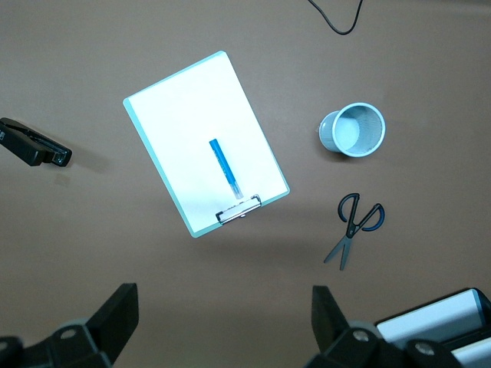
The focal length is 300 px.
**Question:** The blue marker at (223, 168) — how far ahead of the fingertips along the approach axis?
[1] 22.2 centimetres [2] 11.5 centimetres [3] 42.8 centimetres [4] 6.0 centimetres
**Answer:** 3

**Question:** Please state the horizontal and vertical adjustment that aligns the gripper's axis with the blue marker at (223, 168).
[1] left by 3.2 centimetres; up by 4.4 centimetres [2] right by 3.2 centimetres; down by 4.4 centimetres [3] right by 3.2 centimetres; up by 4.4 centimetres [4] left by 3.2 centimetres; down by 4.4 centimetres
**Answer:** 1

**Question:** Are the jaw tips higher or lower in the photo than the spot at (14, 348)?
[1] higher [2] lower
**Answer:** 1

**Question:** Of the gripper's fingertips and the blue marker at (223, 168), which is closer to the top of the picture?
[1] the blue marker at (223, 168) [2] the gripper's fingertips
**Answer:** 1

